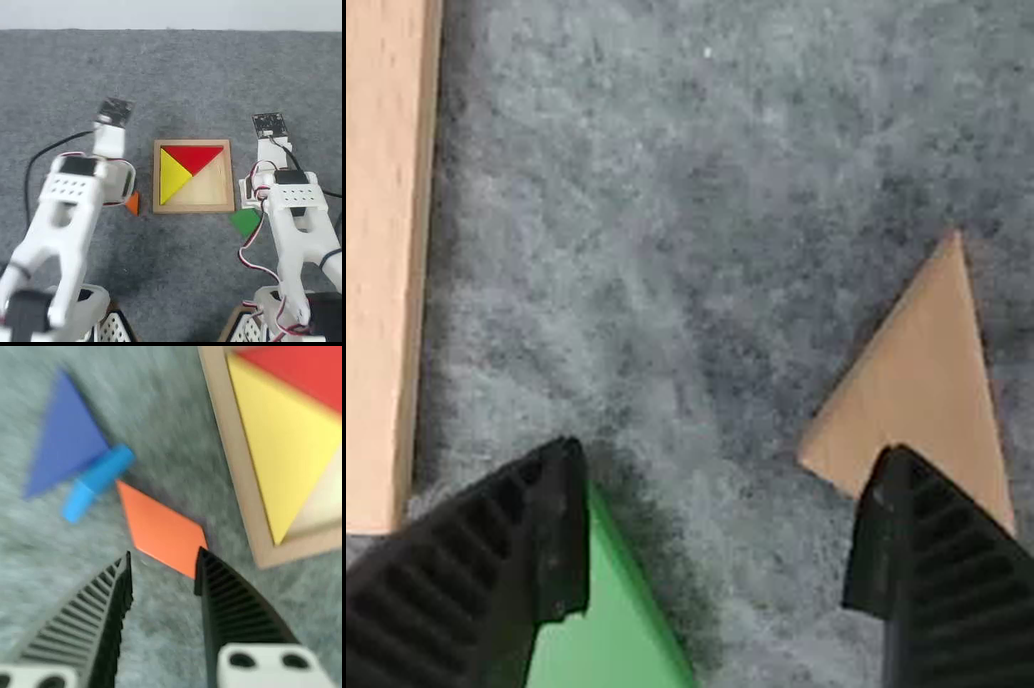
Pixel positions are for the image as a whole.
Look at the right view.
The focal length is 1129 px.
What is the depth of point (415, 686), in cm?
9.1
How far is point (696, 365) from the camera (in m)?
0.147
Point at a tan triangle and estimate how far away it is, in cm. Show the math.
Position in the image: (917, 385)
Edge pixels: (818, 412), (991, 381)
Apparent size = √((991 − 818)² + (412 − 381)²) = 176 px
Physical size ≈ 2.1 cm
Depth = focal length × physical size ÷ apparent size = 1129 × 2.1 ÷ 176 = 13.5 cm
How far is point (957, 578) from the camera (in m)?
0.104
